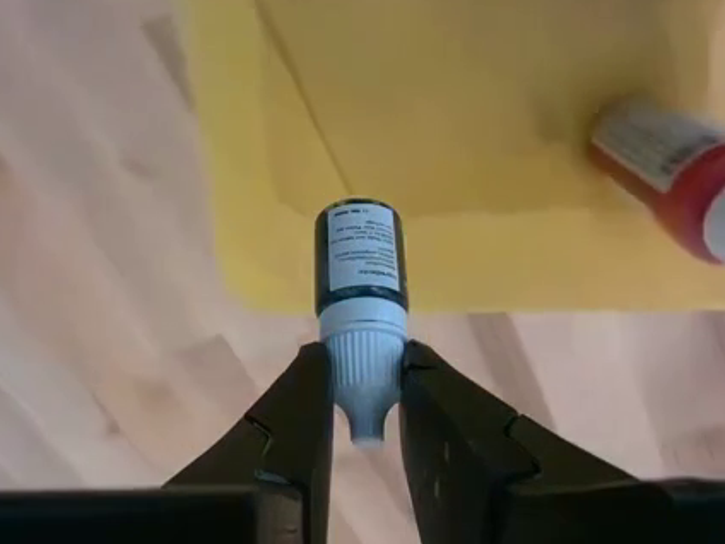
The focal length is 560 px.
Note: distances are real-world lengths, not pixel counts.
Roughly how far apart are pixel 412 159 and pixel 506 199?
1.70 inches

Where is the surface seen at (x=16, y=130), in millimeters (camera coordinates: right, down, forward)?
(-149, -61, 228)

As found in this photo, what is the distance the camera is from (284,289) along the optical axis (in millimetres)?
196

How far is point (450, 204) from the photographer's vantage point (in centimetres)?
23.9

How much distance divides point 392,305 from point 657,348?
0.697 ft

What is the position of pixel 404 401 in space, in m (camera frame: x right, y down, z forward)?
(0.007, 0.023, 0.101)

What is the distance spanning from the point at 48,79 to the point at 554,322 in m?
0.245

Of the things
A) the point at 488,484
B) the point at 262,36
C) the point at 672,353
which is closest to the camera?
the point at 488,484

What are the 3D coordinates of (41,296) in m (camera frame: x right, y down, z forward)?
(-0.159, 0.012, 0.264)

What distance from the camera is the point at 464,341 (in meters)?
0.271

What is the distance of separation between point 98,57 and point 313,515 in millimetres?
220

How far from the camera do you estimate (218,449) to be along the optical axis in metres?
0.066

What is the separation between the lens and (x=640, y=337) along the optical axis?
10.53 inches

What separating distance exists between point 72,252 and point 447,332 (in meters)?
0.182

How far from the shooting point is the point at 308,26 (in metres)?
0.209

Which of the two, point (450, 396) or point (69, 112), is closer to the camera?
point (450, 396)

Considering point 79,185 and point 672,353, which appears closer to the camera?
point 79,185

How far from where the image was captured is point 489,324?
267mm

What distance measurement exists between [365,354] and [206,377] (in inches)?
8.06

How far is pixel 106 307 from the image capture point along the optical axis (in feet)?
0.872

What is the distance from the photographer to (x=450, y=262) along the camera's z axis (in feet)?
0.741

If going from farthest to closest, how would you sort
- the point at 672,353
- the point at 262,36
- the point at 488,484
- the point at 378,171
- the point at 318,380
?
the point at 672,353, the point at 378,171, the point at 262,36, the point at 318,380, the point at 488,484

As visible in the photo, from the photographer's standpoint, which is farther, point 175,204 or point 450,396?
point 175,204
